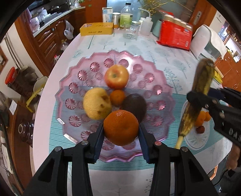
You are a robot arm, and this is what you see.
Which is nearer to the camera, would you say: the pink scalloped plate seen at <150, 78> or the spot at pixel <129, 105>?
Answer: The spot at pixel <129, 105>
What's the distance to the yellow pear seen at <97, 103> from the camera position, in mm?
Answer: 175 mm
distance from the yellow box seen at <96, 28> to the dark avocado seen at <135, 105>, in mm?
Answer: 459 mm
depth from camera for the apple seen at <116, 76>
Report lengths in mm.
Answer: 211 mm
